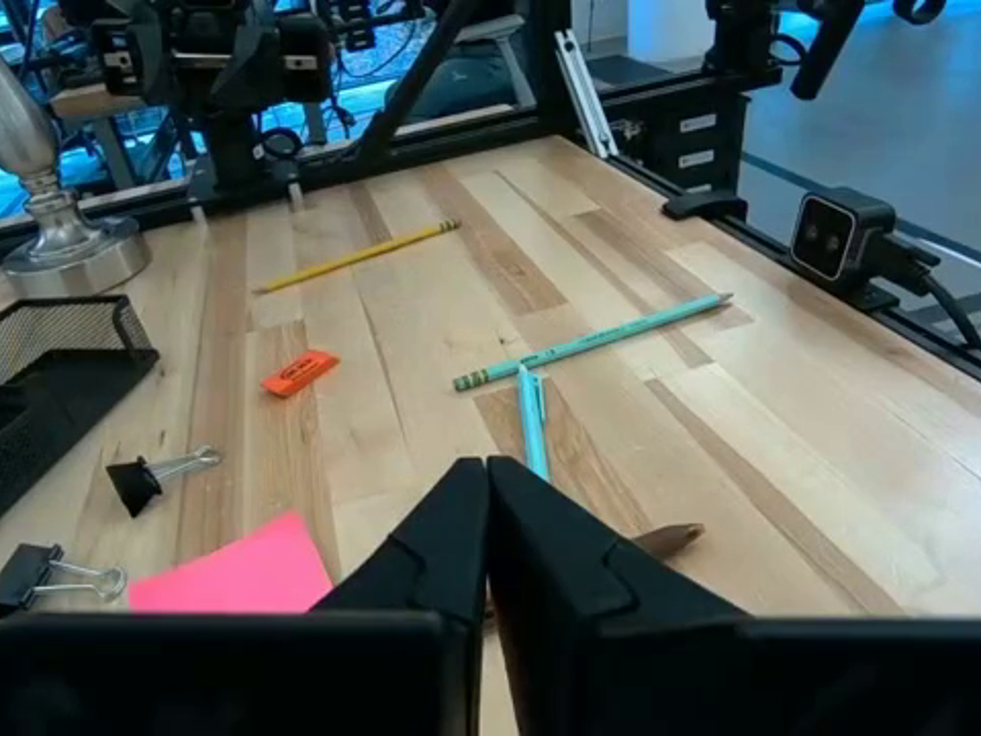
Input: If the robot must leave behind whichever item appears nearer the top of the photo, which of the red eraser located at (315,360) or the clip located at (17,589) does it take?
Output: the clip
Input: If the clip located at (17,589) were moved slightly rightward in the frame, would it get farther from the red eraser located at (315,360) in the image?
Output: no
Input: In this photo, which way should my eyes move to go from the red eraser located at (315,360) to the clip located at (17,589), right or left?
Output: left
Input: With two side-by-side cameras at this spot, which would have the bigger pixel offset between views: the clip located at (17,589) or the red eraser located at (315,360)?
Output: the clip
